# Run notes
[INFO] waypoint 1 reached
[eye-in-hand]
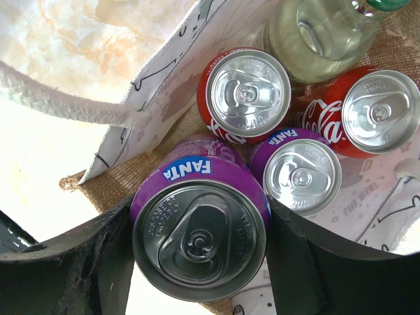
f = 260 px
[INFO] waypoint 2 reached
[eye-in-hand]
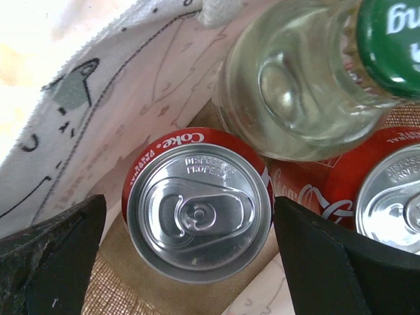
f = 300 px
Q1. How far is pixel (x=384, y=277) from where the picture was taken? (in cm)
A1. 6.3 cm

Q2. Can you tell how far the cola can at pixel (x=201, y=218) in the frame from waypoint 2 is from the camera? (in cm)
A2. 10.8 cm

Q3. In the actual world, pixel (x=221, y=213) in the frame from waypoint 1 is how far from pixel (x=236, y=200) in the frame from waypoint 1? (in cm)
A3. 0.8 cm

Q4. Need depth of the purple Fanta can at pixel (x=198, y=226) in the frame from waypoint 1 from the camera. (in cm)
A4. 9.9 cm

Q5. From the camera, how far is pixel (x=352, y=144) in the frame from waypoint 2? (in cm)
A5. 10.5 cm

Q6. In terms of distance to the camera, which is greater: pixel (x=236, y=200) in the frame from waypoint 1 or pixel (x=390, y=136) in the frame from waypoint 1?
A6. pixel (x=390, y=136) in the frame from waypoint 1

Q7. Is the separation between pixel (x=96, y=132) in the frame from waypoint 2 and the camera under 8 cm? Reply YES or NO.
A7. NO

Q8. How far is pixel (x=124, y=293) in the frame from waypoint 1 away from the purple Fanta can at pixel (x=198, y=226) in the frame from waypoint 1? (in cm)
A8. 4.3 cm

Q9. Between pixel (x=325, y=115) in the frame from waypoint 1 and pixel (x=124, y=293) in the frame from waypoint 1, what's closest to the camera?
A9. pixel (x=124, y=293) in the frame from waypoint 1

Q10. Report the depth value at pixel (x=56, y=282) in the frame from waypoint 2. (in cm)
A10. 9.5 cm

